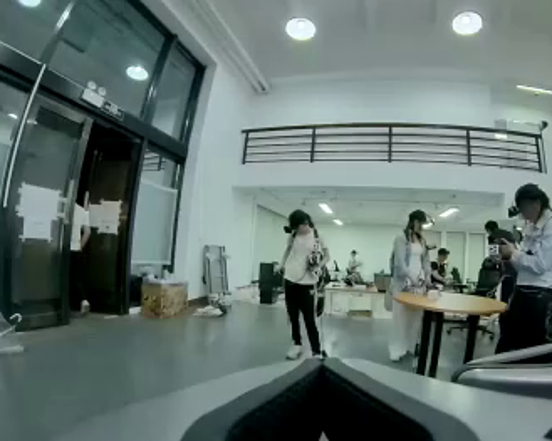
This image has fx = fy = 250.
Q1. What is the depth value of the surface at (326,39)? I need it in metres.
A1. 4.522 metres

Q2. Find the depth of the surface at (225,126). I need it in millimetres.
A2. 5043 millimetres

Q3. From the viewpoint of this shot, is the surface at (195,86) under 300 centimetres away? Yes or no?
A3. No

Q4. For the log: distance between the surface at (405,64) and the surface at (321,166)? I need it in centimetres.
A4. 289.8 centimetres

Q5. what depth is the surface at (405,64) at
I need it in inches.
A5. 174.6 inches

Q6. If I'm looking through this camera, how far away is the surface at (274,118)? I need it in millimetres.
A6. 5464 millimetres

